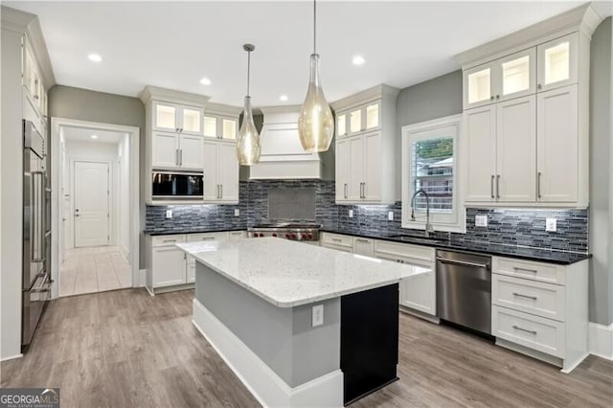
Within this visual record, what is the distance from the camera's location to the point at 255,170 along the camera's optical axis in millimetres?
5398

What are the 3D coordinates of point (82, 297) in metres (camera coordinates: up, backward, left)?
(-1.25, -4.40, 2.99)

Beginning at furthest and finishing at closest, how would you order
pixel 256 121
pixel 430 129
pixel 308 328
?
pixel 256 121 → pixel 430 129 → pixel 308 328

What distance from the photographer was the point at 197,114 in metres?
4.91

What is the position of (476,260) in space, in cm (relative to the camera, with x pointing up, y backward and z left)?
(-53, -307, -159)

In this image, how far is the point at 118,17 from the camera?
2.72m

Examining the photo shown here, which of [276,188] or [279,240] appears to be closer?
[279,240]

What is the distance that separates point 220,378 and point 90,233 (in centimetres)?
810

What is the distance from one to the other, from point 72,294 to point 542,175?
5.70 meters

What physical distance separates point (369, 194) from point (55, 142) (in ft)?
13.7

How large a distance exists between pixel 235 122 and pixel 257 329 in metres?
3.98

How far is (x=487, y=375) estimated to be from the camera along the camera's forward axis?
2.46m

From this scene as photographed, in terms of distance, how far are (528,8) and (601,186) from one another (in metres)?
1.55

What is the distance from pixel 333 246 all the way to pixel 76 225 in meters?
7.29

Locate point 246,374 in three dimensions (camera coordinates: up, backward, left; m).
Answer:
(-1.22, -2.35, 0.43)

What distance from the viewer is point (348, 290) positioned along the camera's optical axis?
173cm

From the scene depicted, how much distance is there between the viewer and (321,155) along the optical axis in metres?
5.39

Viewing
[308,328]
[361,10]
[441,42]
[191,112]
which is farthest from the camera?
[191,112]

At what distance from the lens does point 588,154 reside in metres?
2.74

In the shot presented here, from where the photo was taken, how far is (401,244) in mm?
3781

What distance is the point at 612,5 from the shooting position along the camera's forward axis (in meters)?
2.51

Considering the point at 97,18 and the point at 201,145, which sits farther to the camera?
the point at 201,145
